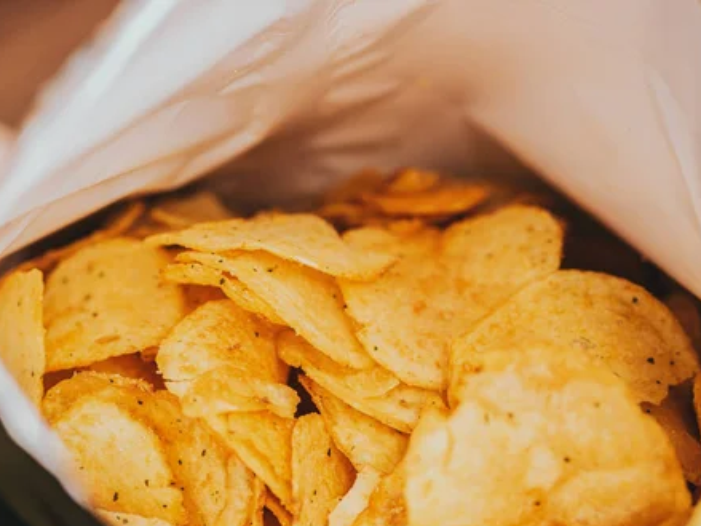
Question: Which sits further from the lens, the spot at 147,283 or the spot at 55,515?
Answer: spot at 147,283

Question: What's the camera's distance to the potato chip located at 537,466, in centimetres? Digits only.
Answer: 28.4

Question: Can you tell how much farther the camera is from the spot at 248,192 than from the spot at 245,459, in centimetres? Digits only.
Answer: 6.4

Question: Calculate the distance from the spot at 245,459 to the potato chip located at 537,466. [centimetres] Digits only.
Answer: 6.3

